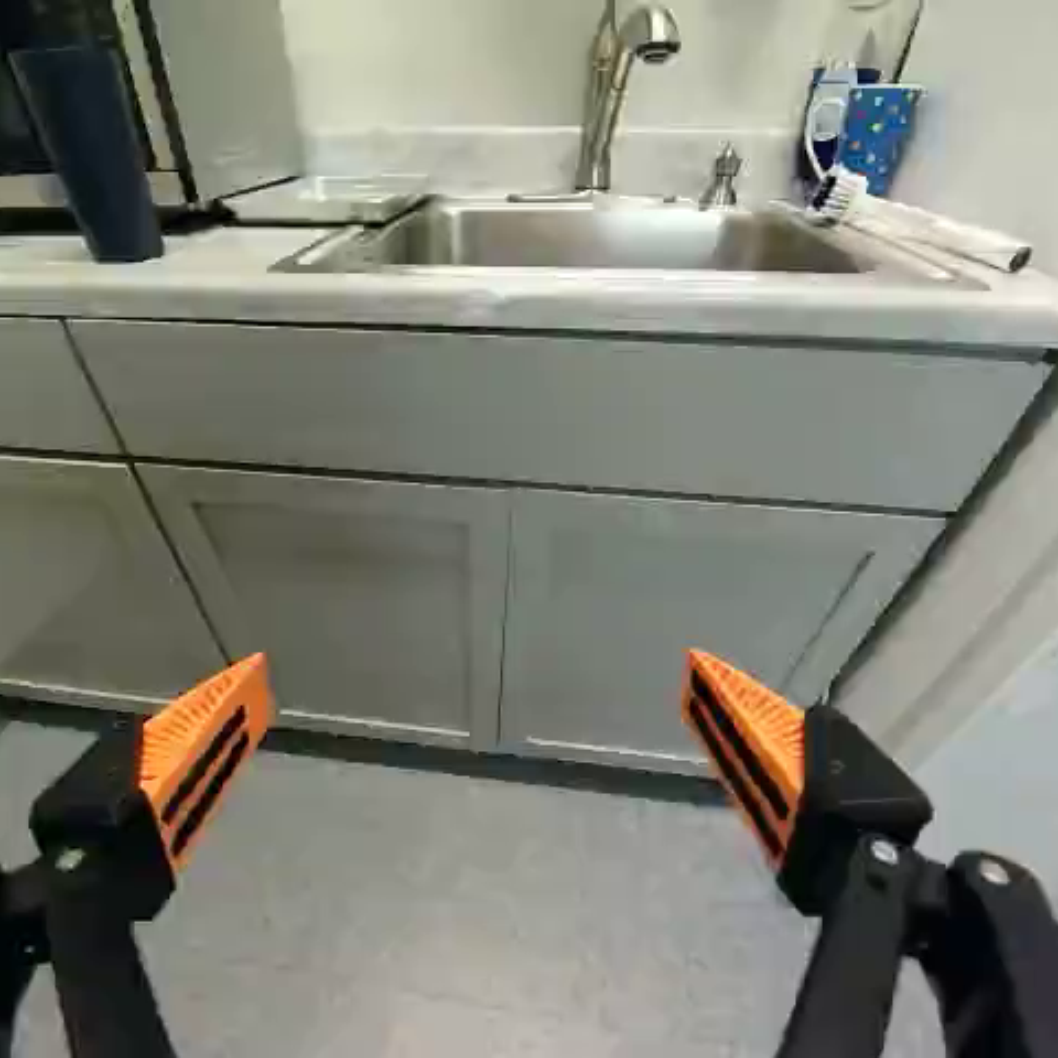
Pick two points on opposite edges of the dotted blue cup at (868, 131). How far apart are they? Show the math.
True size ≈ 8.2 cm
Opposite edges: (845, 124), (906, 143)
Size in the image = √((906 − 845)² + (143 − 124)²) = 64 px
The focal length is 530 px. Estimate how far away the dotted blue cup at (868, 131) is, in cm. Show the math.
Depth = focal length × true size / size in the image = 530 × 8.2 / 64 = 67.9 cm
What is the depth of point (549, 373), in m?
0.481
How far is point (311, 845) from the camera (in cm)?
83.6
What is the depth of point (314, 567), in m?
0.687
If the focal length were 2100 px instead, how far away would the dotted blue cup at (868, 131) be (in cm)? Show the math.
Depth = focal length × true size / size in the image = 2100 × 8.2 / 64 = 269.1 cm
